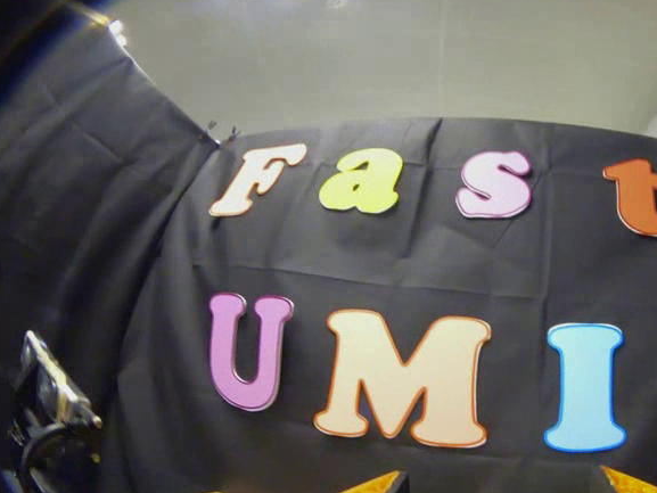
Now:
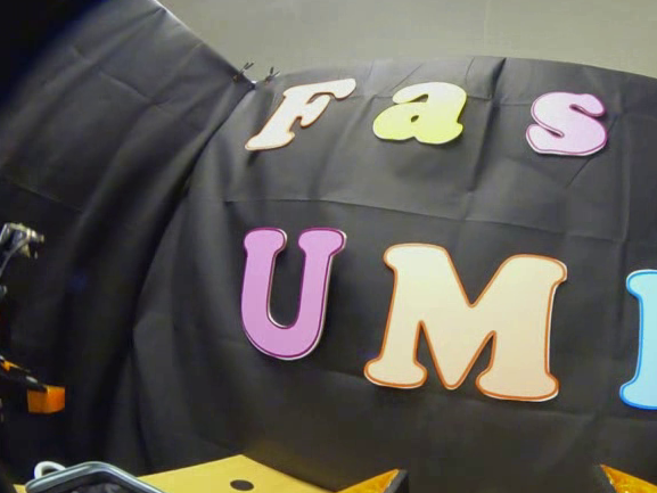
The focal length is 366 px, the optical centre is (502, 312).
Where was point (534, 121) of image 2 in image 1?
[464, 184]
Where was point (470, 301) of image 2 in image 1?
[403, 360]
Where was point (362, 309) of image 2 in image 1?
[311, 368]
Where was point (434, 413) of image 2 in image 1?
[377, 458]
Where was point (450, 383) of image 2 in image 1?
[388, 432]
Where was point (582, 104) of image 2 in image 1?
[509, 163]
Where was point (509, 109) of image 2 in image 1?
[442, 174]
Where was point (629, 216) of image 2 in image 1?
[549, 273]
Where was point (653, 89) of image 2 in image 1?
[580, 139]
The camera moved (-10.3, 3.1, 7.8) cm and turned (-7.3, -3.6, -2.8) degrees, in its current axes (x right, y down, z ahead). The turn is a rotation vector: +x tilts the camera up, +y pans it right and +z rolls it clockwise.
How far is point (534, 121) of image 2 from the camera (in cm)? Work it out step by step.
In image 1: (464, 184)
Lens distortion: too large to triangulate
Depth ≈ 77.4 cm
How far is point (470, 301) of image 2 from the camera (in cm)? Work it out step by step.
In image 1: (403, 360)
Lens distortion: too large to triangulate
Depth ≈ 67.0 cm
